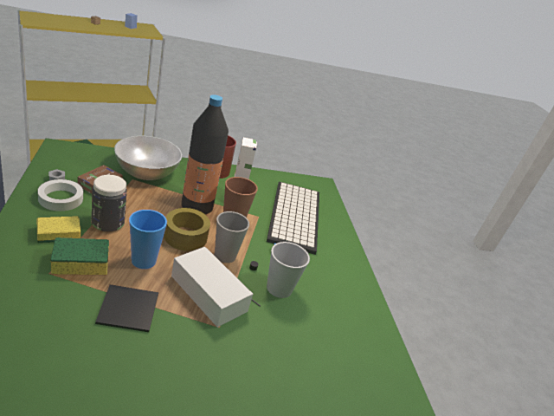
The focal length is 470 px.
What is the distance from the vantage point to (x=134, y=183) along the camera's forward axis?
127.7 centimetres

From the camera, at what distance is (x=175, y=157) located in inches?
53.59

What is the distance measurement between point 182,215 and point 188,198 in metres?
0.075

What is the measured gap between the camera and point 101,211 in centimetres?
104.4

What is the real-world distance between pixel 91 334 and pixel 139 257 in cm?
20.0

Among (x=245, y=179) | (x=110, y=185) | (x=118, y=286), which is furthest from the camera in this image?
(x=245, y=179)

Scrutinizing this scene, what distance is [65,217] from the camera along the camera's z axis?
1046 mm

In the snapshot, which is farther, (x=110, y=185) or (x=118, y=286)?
(x=110, y=185)

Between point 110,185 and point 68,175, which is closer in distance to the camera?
point 110,185

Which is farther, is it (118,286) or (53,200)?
(53,200)

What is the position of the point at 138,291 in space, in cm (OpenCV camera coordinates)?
(-28.4, 17.2, 95.0)

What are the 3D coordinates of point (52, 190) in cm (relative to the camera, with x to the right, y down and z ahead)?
(-57.0, -4.5, 115.7)

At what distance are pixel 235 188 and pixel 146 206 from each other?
237 mm

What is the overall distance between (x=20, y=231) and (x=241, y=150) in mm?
557

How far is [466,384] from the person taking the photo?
2.017 metres

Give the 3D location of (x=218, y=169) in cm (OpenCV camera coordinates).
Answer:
(-14.8, -9.7, 117.6)

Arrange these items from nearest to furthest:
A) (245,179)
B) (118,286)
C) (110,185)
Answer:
(118,286), (110,185), (245,179)

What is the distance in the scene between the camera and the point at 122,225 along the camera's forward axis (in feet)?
3.613

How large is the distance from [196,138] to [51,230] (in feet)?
1.277

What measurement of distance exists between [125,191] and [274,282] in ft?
1.313

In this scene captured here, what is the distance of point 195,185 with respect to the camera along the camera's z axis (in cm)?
118.0

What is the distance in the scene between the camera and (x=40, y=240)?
997 millimetres

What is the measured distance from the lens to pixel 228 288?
95.6 centimetres
